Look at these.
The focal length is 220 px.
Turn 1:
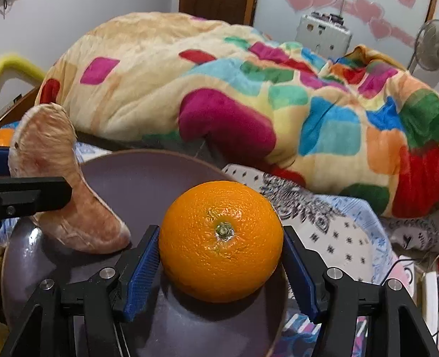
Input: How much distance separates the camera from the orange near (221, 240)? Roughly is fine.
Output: about 4in
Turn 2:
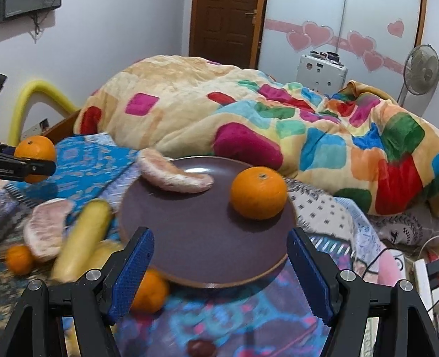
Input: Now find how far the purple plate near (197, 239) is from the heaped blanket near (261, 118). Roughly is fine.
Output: about 17in
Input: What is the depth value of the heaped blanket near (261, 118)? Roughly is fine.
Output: about 22in
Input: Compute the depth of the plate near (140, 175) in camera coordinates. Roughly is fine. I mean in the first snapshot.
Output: about 7in
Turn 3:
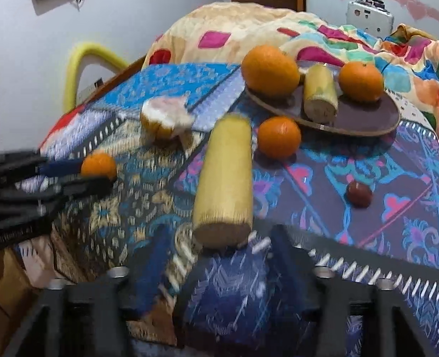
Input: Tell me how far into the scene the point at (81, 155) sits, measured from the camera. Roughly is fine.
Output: about 9in
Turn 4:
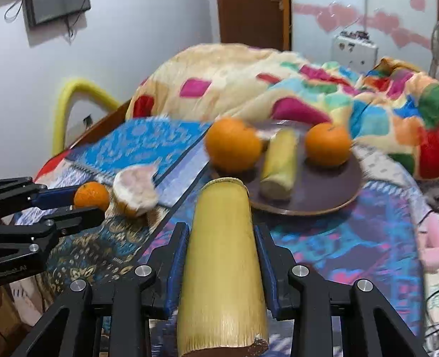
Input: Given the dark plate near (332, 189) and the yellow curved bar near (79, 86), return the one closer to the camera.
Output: the dark plate
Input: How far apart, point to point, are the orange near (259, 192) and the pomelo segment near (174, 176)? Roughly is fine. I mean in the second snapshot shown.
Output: about 4in
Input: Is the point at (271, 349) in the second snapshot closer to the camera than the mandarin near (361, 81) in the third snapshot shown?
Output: yep
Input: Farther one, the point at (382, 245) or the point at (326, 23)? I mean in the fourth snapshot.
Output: the point at (326, 23)
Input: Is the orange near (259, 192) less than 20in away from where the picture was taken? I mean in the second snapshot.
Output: yep
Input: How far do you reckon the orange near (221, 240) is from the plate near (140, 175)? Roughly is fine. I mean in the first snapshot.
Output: about 4in
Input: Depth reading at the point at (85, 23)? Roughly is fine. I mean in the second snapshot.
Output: about 39in
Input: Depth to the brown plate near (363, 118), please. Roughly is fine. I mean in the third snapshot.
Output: about 8in
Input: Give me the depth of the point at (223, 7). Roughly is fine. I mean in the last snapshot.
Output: about 82in
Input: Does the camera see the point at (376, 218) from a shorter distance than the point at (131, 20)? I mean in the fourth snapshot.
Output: yep
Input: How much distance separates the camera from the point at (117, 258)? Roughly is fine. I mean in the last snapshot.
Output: about 7in
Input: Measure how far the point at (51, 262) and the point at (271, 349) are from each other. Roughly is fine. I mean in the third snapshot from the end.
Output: about 9in
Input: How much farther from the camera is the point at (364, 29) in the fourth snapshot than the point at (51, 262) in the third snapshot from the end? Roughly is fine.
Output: 42in
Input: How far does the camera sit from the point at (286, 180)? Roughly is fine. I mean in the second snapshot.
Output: about 14in
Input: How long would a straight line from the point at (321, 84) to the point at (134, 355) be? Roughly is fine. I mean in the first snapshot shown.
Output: about 22in
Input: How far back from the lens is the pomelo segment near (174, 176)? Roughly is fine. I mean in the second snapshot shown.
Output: about 10in
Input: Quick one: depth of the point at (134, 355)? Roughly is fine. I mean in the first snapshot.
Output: about 3in
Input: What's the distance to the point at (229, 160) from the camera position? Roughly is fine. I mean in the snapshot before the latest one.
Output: about 6in
